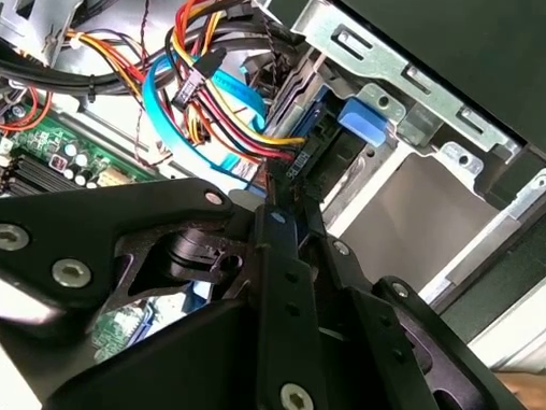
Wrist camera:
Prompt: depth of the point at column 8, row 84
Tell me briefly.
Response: The point at column 8, row 84 lies at roughly 25.2 centimeters from the camera.

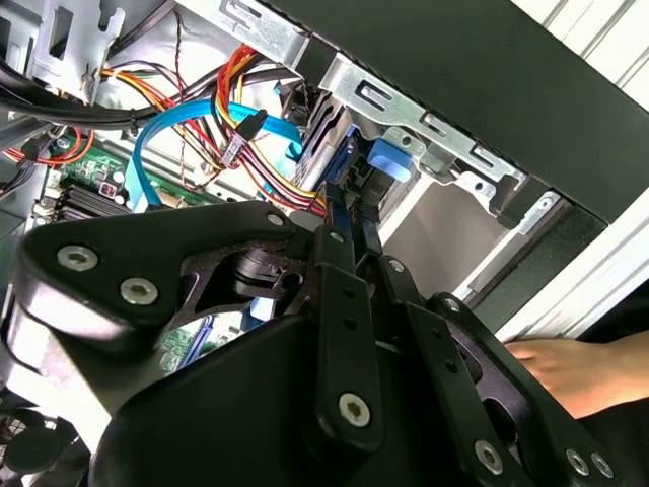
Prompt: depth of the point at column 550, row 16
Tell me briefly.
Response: The point at column 550, row 16 lies at roughly 27.4 centimeters from the camera.

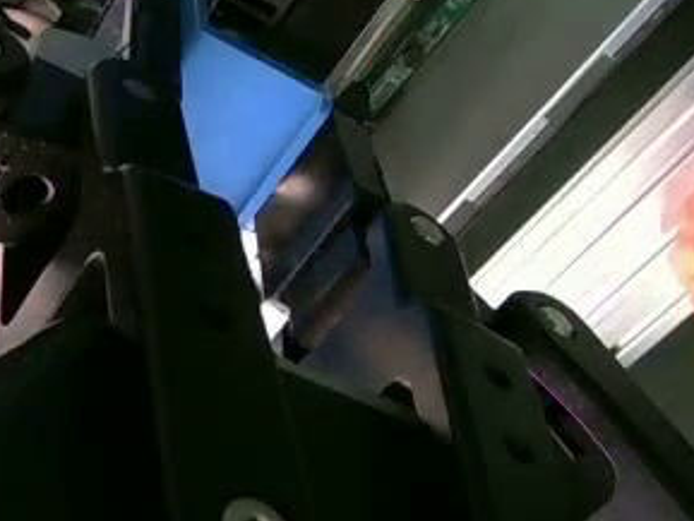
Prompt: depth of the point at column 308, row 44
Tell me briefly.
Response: The point at column 308, row 44 lies at roughly 14.2 centimeters from the camera.

